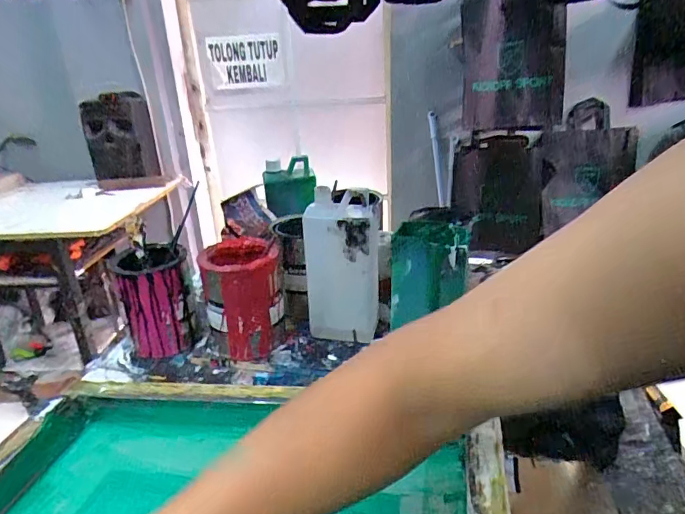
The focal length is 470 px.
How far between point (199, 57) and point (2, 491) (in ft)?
6.062

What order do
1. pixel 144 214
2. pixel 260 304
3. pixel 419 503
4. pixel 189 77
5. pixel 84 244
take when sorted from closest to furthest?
pixel 419 503
pixel 260 304
pixel 84 244
pixel 144 214
pixel 189 77

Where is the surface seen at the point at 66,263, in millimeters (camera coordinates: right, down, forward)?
(-916, 23, 1553)

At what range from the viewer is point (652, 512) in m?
0.444

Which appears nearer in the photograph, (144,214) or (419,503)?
(419,503)

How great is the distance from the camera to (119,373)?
2.176 feet

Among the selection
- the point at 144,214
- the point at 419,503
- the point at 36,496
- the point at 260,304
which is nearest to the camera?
the point at 419,503

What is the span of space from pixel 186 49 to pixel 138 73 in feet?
0.709

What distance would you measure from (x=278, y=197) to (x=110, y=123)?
133.8cm

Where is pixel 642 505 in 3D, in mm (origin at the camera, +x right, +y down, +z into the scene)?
(291, 241, 452)

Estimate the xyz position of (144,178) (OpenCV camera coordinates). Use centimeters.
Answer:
(-85.8, -33.9, 202.8)

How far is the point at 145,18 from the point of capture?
5.908ft

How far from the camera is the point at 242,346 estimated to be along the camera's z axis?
2.125 ft

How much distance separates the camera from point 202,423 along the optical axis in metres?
0.494

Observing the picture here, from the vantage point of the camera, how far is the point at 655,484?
0.470 m

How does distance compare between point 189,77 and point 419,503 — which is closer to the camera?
point 419,503

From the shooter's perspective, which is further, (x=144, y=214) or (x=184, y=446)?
(x=144, y=214)

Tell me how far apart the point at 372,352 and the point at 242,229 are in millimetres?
450

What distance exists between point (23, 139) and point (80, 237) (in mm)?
748

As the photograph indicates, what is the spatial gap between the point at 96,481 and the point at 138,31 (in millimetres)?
1816

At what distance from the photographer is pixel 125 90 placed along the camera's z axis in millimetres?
1948

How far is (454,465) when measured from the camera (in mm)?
430

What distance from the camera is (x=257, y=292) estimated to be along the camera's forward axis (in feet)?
2.076
